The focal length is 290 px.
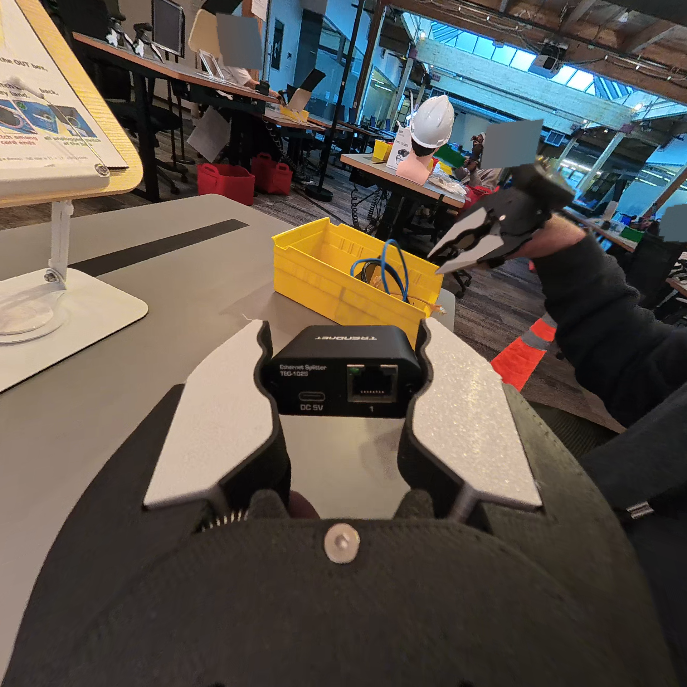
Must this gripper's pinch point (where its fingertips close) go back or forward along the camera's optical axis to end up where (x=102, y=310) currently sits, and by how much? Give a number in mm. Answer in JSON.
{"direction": "forward", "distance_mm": 244}

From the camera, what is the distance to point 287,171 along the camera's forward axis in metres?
3.240

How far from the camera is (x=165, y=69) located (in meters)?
1.670

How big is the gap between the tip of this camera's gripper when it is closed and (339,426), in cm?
24.4

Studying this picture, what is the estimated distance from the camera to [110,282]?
0.441 m

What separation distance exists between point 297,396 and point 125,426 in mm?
283

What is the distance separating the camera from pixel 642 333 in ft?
1.346

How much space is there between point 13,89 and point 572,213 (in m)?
6.025

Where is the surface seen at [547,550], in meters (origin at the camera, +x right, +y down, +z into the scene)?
(0.036, 0.037, 0.052)

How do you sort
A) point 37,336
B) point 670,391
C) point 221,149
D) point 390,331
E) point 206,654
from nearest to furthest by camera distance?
point 206,654, point 390,331, point 37,336, point 670,391, point 221,149

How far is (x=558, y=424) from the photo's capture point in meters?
0.376

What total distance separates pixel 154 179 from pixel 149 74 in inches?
24.53

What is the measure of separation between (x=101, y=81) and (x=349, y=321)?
9.326ft

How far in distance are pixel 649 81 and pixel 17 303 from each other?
835.6 cm

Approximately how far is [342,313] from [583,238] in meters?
0.365

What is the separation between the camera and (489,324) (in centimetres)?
236.2

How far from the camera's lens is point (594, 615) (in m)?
0.044

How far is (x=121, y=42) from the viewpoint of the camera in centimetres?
183.5

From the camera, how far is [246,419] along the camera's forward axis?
0.076 metres

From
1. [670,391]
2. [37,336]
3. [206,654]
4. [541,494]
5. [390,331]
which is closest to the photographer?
[206,654]

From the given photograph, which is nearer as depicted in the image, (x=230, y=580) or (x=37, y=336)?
(x=230, y=580)

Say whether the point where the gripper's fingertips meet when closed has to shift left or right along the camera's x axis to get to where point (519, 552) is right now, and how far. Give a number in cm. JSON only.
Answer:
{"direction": "right", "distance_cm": 3.1}

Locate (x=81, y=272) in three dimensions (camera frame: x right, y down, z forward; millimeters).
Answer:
(-390, -105, 430)

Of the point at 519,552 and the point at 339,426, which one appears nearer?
the point at 519,552

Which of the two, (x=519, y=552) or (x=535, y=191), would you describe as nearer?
(x=519, y=552)

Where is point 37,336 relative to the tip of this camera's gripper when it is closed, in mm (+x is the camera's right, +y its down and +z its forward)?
(-348, 3, 185)

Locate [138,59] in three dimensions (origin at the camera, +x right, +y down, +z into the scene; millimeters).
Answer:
(-1193, -1654, 1679)
